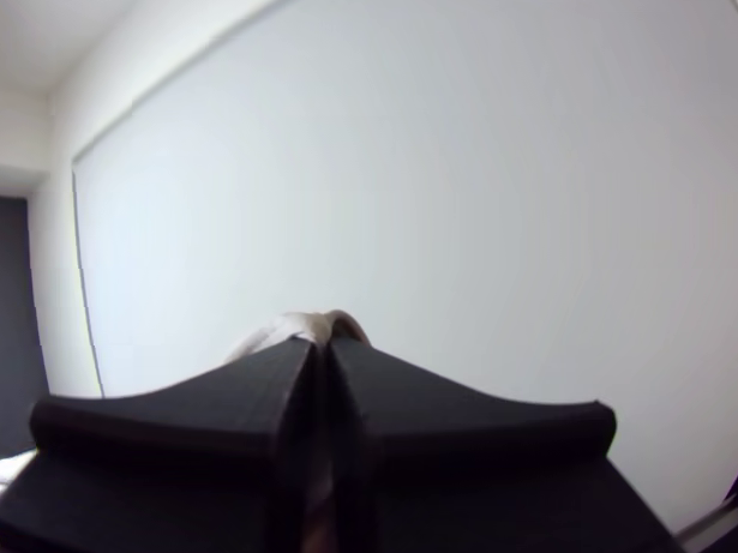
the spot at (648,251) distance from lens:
52.9 centimeters
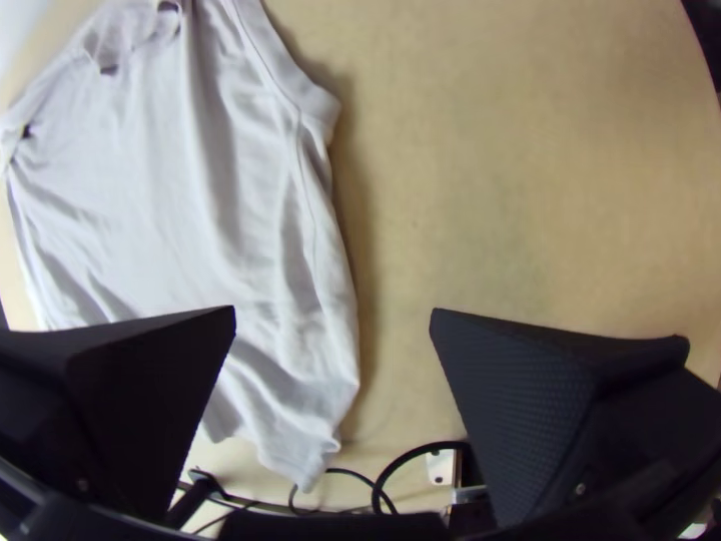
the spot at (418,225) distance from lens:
22.1 centimeters
